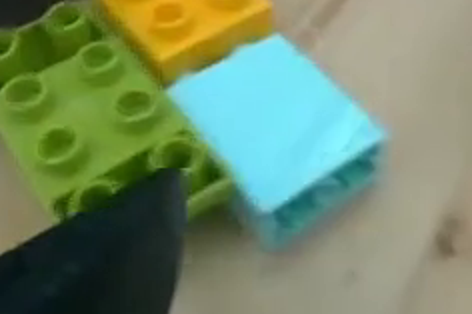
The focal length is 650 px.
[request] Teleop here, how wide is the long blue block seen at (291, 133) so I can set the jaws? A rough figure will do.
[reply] Approximately 3 cm
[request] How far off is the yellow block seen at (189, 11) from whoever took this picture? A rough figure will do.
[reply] Approximately 15 cm
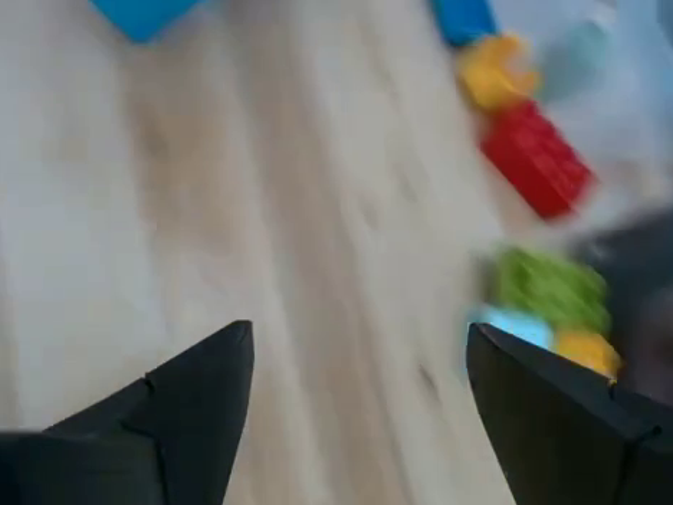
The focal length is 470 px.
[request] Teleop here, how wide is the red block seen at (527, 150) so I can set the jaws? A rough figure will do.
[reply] Approximately 4 cm
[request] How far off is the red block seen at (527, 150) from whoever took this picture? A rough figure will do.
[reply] Approximately 24 cm
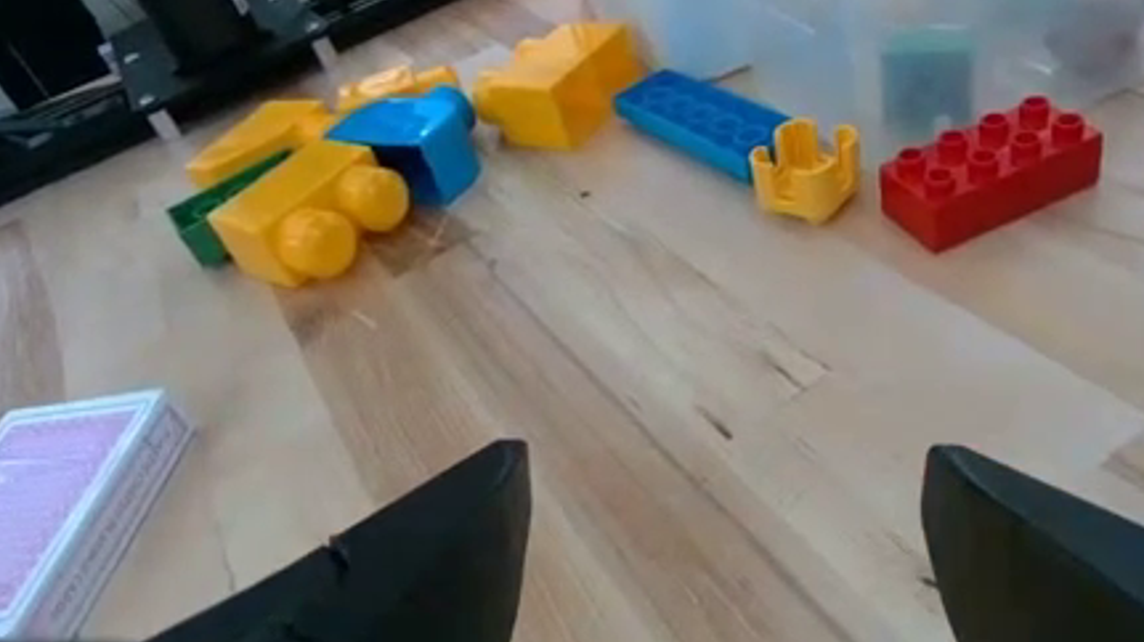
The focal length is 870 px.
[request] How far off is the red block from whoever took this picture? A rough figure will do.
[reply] Approximately 27 cm
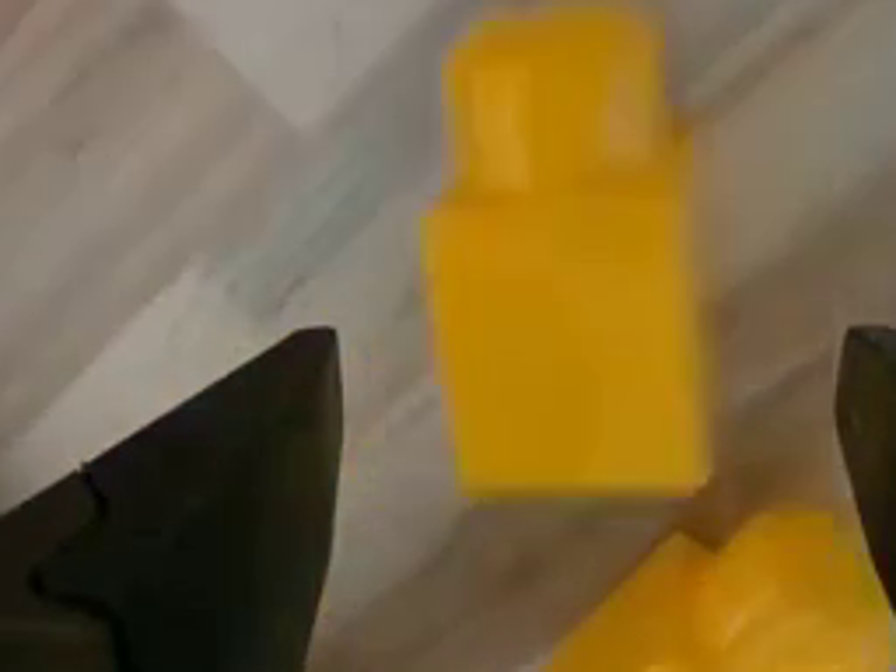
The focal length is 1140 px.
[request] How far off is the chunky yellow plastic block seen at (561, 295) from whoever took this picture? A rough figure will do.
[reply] Approximately 14 cm
